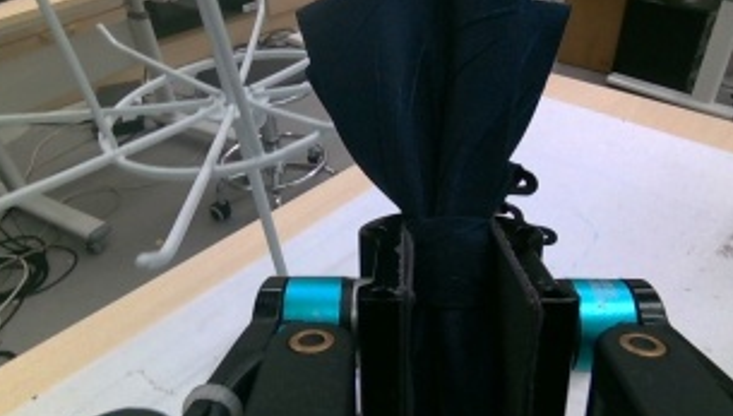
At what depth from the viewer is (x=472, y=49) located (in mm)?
79

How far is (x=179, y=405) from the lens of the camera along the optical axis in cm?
33.5

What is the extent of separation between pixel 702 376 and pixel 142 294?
1.497ft

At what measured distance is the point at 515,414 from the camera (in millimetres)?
78

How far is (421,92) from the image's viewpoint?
8.0 cm

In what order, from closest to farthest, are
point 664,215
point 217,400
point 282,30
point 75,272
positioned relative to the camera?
point 217,400 → point 664,215 → point 75,272 → point 282,30

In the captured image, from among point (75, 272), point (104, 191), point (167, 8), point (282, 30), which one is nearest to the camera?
point (75, 272)

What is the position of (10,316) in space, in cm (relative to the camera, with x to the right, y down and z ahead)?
(-90.2, 27.7, 136.0)

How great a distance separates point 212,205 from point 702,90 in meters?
1.765

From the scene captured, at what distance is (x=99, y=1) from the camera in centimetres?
127.6

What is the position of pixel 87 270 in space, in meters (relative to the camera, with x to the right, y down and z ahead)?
(-0.772, 0.176, 1.484)

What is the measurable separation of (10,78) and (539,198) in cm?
165.0

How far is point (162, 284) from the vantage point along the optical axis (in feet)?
1.501

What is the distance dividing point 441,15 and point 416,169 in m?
0.025

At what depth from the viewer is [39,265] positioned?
1.497 meters

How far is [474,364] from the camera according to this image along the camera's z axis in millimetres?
81

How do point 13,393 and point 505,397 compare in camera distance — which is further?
point 13,393

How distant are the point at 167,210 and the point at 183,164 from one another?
0.254 m

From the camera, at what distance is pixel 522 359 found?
7.6 cm

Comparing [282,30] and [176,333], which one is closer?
[176,333]

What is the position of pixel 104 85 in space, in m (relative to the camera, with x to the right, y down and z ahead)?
(-1.146, -0.535, 2.386)

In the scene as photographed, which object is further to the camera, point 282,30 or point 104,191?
point 282,30

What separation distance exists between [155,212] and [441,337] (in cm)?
173.7
